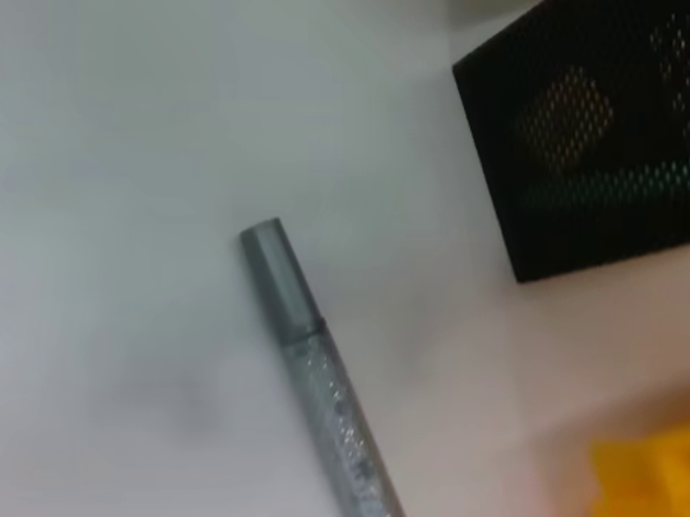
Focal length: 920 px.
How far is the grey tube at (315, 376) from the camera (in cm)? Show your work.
Real size ≈ 1.5 cm
Edge pixels: (292, 386), (344, 365)
Size in the image = sqrt((344 - 292)^2 + (386 - 365)^2) = 56 px
Depth = focal length * real size / size in the image = 920 * 1.5 / 56 = 24.6 cm
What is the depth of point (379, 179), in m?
0.276
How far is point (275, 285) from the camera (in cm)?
24.9
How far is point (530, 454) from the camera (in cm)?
26.5
